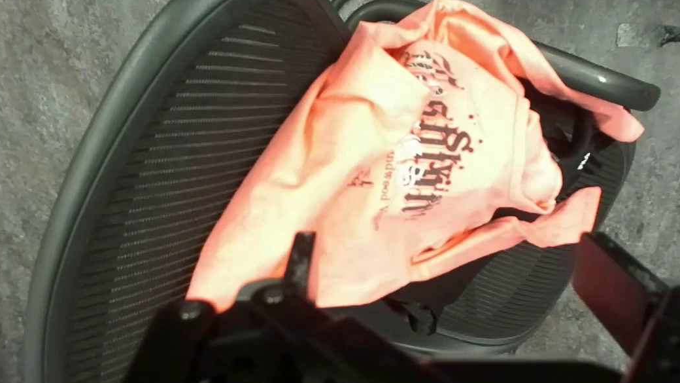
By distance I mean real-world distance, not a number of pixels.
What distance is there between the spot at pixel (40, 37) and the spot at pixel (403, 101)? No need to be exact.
~133 centimetres
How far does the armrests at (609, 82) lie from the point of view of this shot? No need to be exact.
Somewhere near 51 centimetres.
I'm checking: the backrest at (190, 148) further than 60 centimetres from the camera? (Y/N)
N
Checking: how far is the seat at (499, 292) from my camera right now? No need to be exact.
88 centimetres, roughly.
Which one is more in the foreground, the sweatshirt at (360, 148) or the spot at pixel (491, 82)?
The sweatshirt at (360, 148), I think.
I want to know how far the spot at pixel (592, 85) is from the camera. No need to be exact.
Depth: 51 centimetres.
